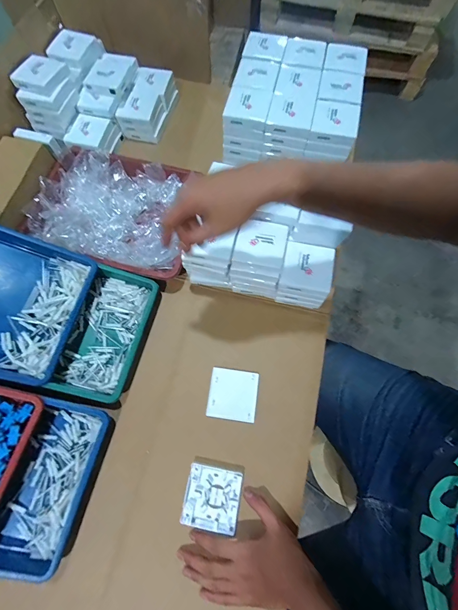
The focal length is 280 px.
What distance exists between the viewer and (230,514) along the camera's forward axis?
1.485ft

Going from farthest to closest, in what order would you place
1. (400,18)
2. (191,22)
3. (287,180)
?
(400,18) → (191,22) → (287,180)

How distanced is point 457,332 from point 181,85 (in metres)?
1.50

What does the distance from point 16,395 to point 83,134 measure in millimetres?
566

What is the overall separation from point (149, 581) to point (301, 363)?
1.467ft

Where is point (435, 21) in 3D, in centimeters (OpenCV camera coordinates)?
(96.5, -132.7, 131.4)

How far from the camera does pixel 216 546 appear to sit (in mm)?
423

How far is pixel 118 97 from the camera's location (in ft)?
2.06

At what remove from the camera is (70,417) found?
1.608ft

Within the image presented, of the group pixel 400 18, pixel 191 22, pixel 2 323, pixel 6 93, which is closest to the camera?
pixel 2 323

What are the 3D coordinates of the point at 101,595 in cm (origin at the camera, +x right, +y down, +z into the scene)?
(-19.5, 44.7, 43.1)

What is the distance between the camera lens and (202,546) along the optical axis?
0.43 metres

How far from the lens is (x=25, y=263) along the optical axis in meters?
0.52

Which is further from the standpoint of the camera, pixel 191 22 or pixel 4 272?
pixel 191 22

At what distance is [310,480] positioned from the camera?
1.10 metres

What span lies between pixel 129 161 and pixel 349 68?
500 millimetres

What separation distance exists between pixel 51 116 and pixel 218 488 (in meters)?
0.83

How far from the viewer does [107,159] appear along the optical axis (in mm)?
632

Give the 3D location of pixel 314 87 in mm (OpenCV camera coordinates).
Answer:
(170, -430, 556)

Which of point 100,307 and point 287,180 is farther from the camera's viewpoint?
point 100,307

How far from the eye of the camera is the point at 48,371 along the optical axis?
1.547ft

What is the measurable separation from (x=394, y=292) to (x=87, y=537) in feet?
4.73
